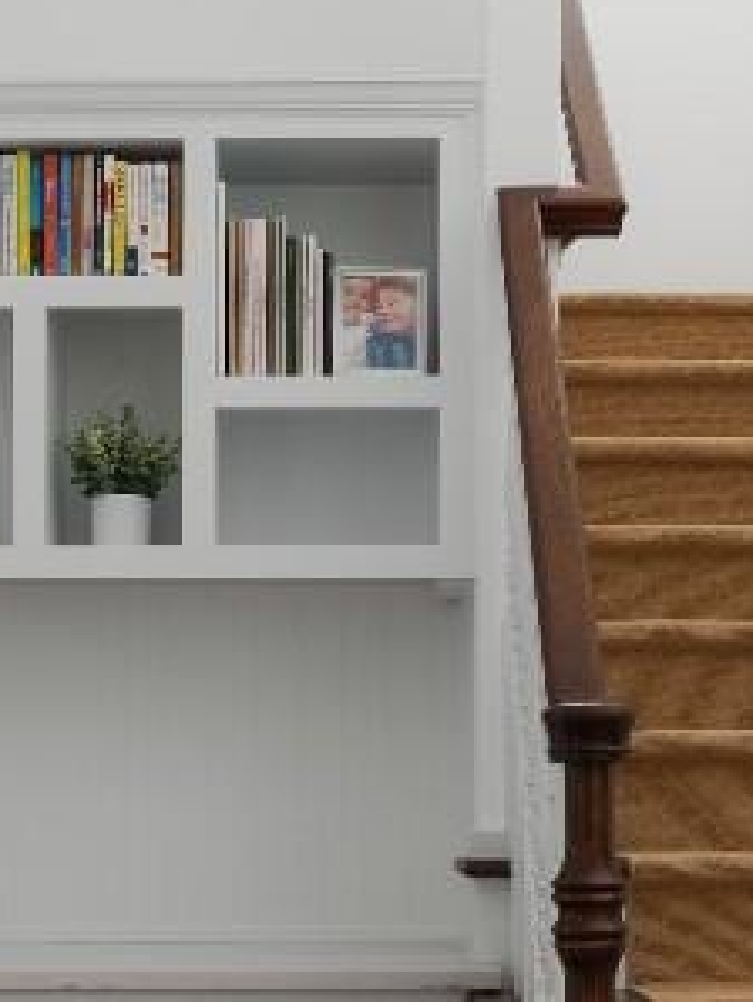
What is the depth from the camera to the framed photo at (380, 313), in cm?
367.8
